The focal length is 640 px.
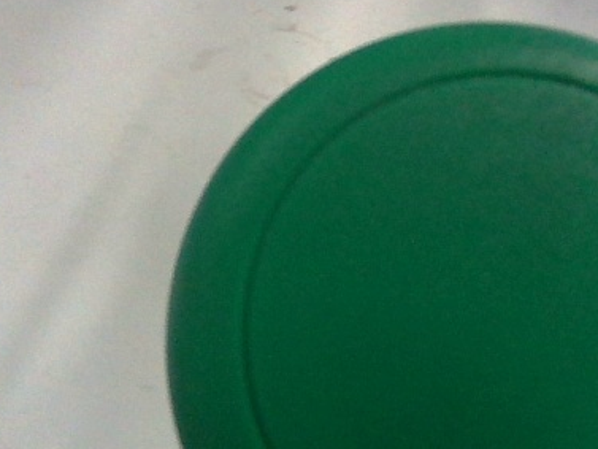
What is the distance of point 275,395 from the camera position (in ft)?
0.201

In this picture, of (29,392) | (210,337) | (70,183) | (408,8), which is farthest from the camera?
(408,8)

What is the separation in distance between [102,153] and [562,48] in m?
0.266

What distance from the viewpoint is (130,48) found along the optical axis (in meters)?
0.361

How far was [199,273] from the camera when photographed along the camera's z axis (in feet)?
0.213

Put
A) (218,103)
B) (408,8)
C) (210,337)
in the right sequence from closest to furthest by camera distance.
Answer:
1. (210,337)
2. (218,103)
3. (408,8)

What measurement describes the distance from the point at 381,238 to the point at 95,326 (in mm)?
213

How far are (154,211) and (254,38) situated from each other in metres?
0.141

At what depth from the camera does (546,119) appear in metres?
0.066

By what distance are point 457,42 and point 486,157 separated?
1.4cm

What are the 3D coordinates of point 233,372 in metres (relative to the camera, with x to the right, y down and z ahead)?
(-0.006, 0.014, 0.062)

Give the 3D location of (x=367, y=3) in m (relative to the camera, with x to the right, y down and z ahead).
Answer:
(0.044, -0.140, 0.406)

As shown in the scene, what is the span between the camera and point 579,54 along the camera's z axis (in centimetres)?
6.7

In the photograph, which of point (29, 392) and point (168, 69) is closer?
point (29, 392)

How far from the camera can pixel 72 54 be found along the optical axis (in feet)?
1.159

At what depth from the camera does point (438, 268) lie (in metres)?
0.063

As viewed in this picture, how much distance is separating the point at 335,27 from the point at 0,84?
18.7cm

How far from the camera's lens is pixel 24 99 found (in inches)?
12.87

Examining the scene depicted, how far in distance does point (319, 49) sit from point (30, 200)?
18.2 cm

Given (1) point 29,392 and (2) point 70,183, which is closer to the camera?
(1) point 29,392

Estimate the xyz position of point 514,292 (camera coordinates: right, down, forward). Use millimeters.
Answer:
(22, 7, 62)

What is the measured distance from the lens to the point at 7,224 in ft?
0.890

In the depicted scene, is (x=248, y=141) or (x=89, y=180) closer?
(x=248, y=141)
